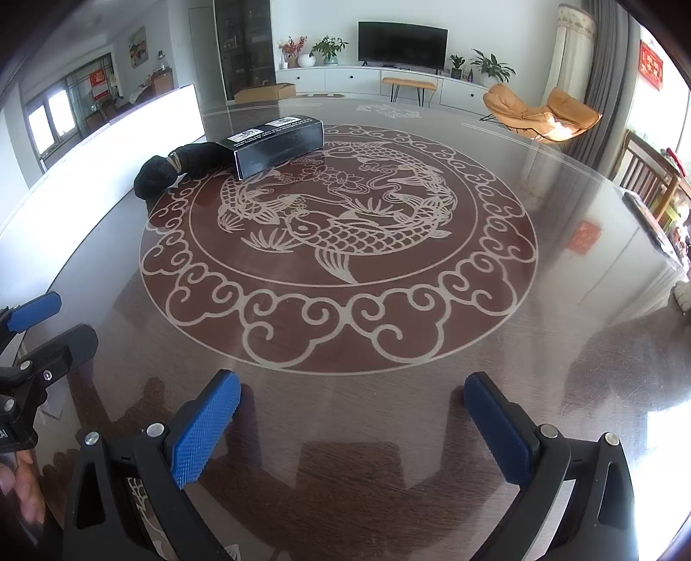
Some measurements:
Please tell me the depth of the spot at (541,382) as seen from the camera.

It's roughly 11.0 centimetres from the lens.

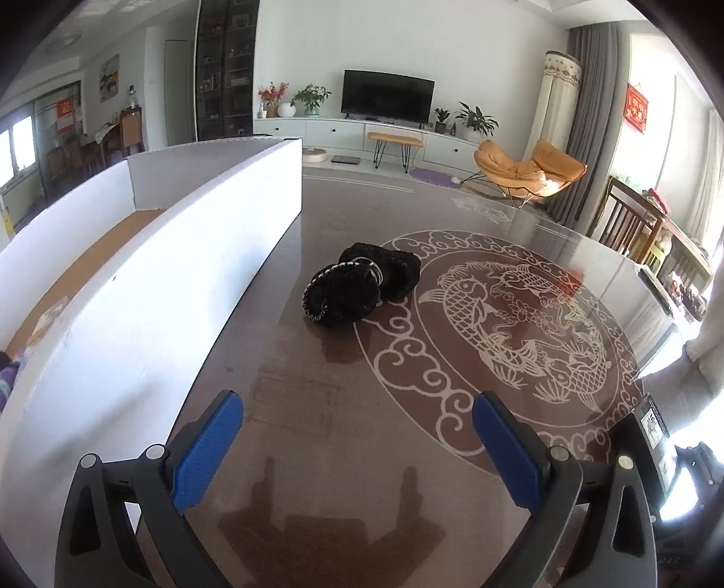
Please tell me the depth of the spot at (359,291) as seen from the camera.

It's roughly 18.7 centimetres from the lens.

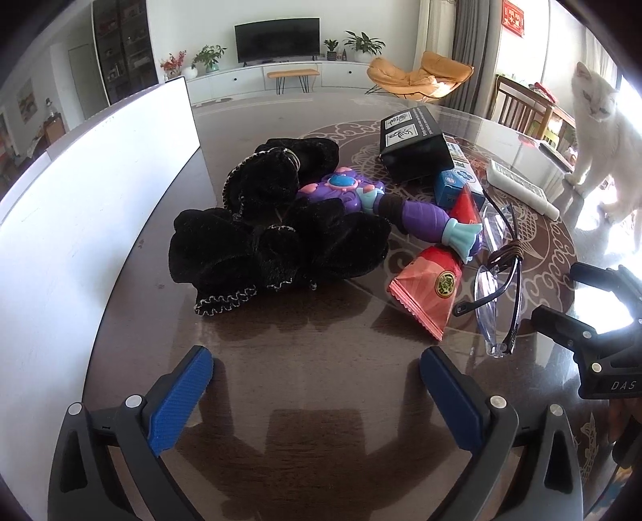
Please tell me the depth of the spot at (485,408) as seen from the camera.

It's roughly 5.8 centimetres from the lens.

